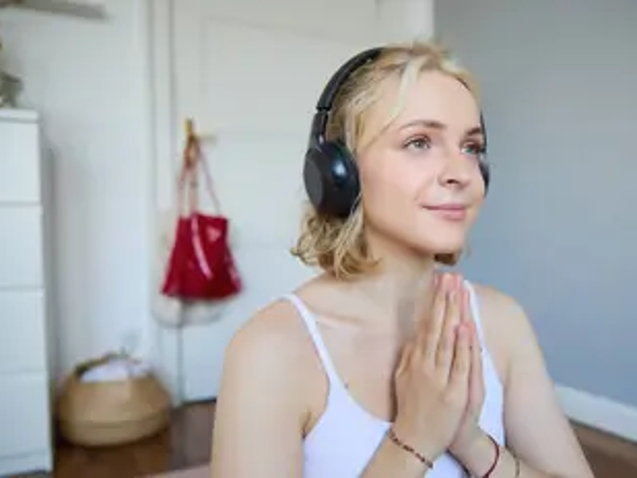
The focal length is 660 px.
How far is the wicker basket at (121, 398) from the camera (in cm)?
201.8
